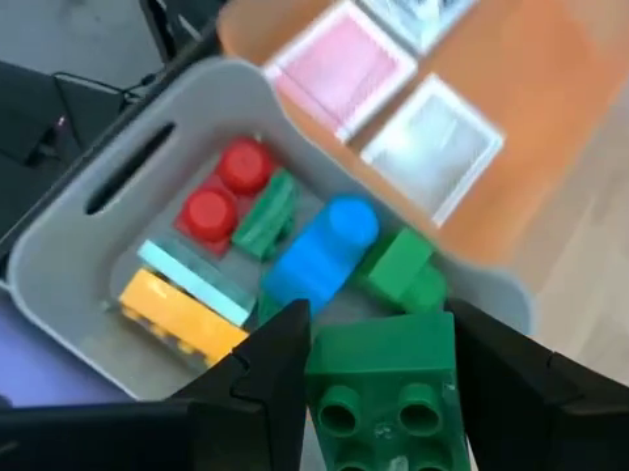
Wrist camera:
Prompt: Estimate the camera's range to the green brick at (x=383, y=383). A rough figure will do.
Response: 8 centimetres.

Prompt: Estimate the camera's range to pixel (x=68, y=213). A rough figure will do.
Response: 18 centimetres.

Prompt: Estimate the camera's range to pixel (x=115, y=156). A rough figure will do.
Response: 18 centimetres.

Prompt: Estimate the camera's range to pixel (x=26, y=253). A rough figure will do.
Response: 17 centimetres.

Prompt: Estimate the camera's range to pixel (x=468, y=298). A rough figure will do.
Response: 21 centimetres.

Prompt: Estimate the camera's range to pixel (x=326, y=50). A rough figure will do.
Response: 26 centimetres.

